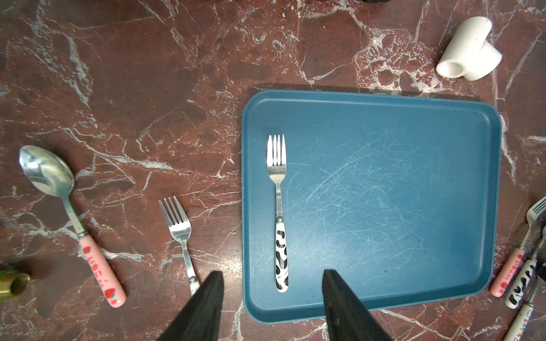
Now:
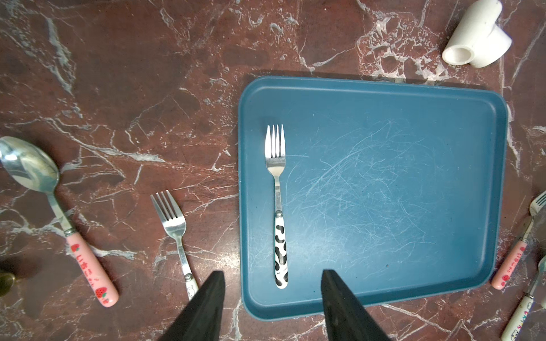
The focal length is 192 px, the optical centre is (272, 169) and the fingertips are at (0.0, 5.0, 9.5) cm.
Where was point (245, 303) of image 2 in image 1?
[247, 306]
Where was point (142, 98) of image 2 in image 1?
[152, 109]
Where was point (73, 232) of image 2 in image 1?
[85, 235]
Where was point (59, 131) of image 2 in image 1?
[75, 140]
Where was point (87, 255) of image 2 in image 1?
[98, 257]
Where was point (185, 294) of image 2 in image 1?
[188, 297]
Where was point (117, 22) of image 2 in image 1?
[131, 40]
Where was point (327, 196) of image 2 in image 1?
[326, 202]
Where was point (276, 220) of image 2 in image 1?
[277, 226]
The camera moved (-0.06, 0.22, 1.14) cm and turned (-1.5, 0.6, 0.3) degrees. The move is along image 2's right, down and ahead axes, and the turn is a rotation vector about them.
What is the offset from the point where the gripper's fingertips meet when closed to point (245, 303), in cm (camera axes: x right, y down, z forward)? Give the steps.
Same point in image 1: (247, 306)
Lens distortion: small
With the camera's turn undone = (247, 306) rotated by (1.5, -0.6, -0.3) degrees = (246, 299)
Shift in y = 299 - 303 = -4 px, too small to triangulate
Estimated depth ≈ 22.4 cm
Right of the camera ≈ -3.2 cm
Down from the camera ≈ 14.7 cm
Offset = (right, down, depth) - fingertips = (-3.2, 14.7, 22.4) - (0.0, 5.0, 9.5) = (-3.2, 9.7, 12.9) cm
Would closing now pinch that exact spot? no
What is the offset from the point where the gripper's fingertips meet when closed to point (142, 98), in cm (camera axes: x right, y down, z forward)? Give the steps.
Same point in image 1: (152, 109)
Lens distortion: small
With the camera's turn undone = (152, 109) rotated by (1.5, -0.6, -0.3) degrees = (148, 104)
Shift in x = 148 - 142 = 6 px, too small to triangulate
Estimated depth ≈ 20.2 cm
Right of the camera ≈ -13.8 cm
Down from the camera ≈ -7.1 cm
Offset = (right, down, depth) - fingertips = (-13.8, -7.1, 20.2) - (0.0, 5.0, 9.5) = (-13.8, -12.1, 10.7) cm
Would closing now pinch that exact spot? no
